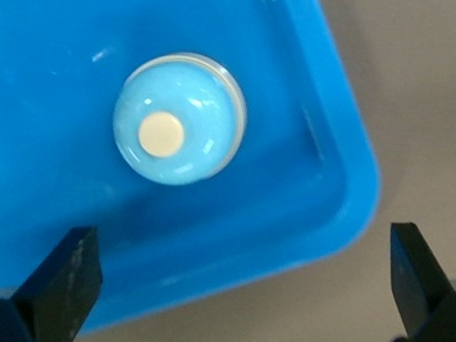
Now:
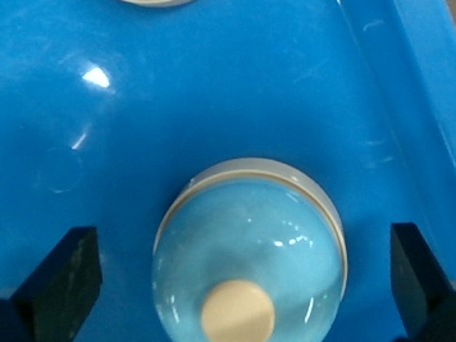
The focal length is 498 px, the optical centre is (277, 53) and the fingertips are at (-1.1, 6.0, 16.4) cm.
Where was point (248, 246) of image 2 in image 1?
[173, 96]
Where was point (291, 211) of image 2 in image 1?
[205, 83]
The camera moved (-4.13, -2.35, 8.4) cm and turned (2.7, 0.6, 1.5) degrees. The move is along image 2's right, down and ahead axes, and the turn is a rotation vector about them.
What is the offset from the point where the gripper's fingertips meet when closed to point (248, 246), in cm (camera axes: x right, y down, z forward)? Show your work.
Match in image 1: (173, 96)
Lens distortion: small
Corrected for the turn = (173, 96) rotated by (-2.7, -0.6, -1.5) degrees = (168, 123)
Disparity in y = 123 - 246 = -123 px
Pixels from centre = 123 - 53 = 70 px
Depth = (focal length × move down - pixels from centre × move ahead) / disparity = (498 × (-2.35) - 70 × 8.4) / (-123) = (-1170.3 - 588) / (-123) = -1758.3 / (-123) = 14.3 cm
Right of the camera = (x - centre x) × depth / focal length = (248 - 277) × 14.3 / 498 = -0.8 cm
Down from the camera = (y - centre y) × depth / focal length = (246 - 53) × 14.3 / 498 = 5.5 cm
Offset = (right, down, depth) - fingertips = (-0.8, 5.5, 14.3) - (-1.1, 6.0, 16.4) = (0.3, -0.5, -2.1) cm
Between the fingers? yes
